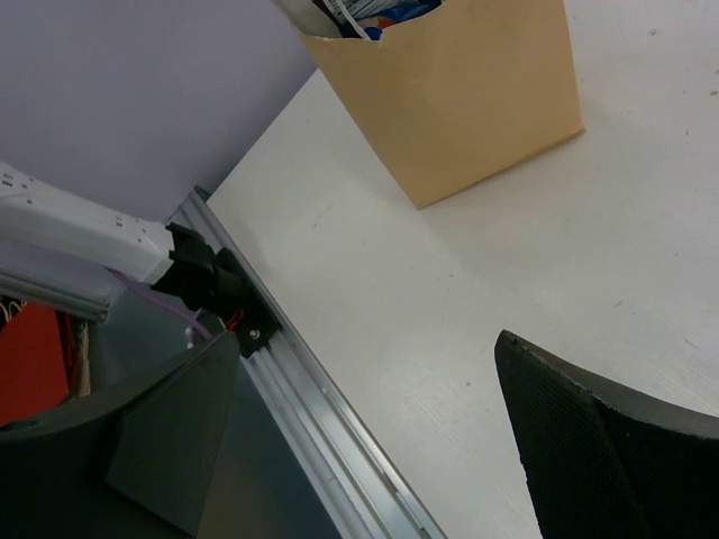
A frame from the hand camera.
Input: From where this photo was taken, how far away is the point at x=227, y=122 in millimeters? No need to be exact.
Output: 791
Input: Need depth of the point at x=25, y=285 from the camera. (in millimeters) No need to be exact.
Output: 727
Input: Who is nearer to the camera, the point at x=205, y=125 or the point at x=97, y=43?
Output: point at x=97, y=43
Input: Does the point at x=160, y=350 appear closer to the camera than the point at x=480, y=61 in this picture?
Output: No.
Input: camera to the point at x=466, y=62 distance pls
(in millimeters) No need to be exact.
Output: 353
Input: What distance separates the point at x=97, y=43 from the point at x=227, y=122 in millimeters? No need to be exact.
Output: 222
